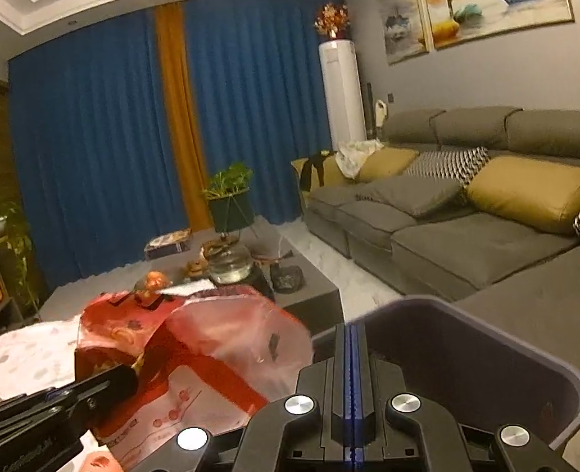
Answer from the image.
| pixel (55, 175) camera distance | 2.77 metres |
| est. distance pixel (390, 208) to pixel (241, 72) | 2.19 metres |
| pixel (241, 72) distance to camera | 3.08 metres |
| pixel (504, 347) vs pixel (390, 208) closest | pixel (504, 347) |
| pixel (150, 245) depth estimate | 1.80 metres |
